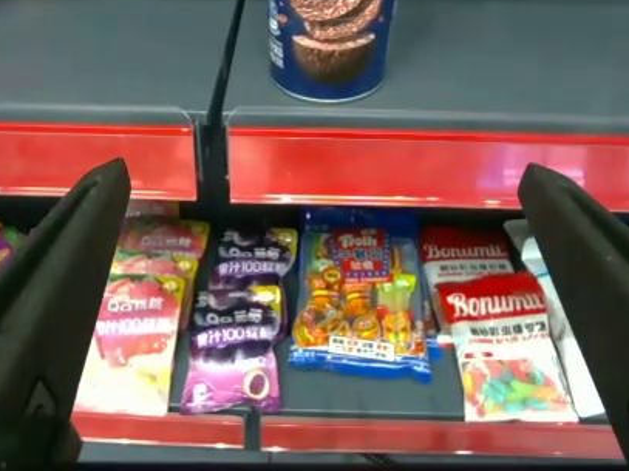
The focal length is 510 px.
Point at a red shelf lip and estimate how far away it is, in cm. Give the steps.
Position in the image: (295, 164)
Edge pixels: (506, 207), (507, 133)
Size in the image = sqrt((507 - 506)**2 + (207 - 133)**2) = 74 px
Actual size ~ 3.9 cm
Distance from the camera = focal length * actual size / size in the image = 510 * 3.9 / 74 = 26.9 cm
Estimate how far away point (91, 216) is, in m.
0.105
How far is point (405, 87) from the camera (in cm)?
27.9
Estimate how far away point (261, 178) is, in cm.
26.5
